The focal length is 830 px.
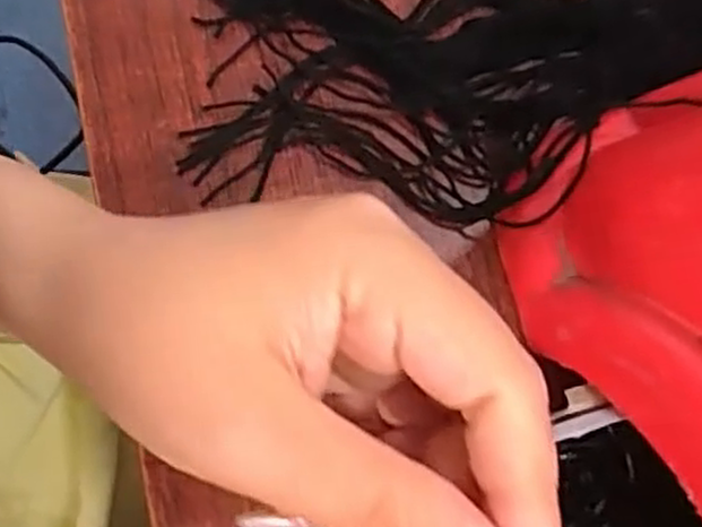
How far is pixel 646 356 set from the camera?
223 millimetres

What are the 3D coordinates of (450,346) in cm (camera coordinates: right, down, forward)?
(1.6, 1.4, 14.9)

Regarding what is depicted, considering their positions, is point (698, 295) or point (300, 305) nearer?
point (300, 305)

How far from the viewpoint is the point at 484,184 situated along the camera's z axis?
0.27m

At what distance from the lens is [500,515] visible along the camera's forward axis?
0.494 feet

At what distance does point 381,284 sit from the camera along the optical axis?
5.90 inches

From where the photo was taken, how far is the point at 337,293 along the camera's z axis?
0.496ft

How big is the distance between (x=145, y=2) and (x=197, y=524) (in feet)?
0.54

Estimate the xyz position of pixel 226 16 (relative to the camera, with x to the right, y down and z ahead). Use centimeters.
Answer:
(-4.1, -8.2, 26.7)

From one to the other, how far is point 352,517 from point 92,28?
18.5 centimetres

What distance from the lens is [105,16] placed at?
26.1 cm

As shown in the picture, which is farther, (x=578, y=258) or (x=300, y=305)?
(x=578, y=258)

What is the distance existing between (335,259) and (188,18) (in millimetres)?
148

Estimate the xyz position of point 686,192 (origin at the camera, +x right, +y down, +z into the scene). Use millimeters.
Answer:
(79, -18, 217)

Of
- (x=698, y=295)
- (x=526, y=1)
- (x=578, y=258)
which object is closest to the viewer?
(x=698, y=295)

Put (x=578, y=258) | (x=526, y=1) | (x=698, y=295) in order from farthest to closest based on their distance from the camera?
(x=526, y=1)
(x=578, y=258)
(x=698, y=295)

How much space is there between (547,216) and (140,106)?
0.423 feet

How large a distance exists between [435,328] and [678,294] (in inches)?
3.83

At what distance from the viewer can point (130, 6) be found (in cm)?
26.4

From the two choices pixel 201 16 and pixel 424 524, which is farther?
pixel 201 16

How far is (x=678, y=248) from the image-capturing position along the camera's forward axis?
0.22 meters

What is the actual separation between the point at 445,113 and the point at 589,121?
4.3 cm

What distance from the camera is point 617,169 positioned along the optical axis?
0.808ft
